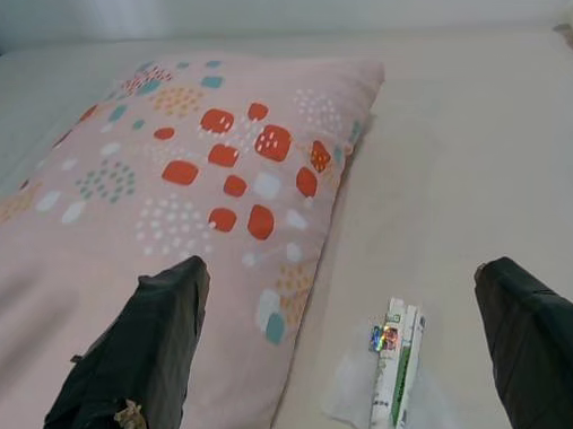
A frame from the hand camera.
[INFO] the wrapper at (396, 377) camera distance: 386 millimetres
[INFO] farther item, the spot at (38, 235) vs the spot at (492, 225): The spot at (492, 225)
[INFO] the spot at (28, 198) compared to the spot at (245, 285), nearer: The spot at (245, 285)
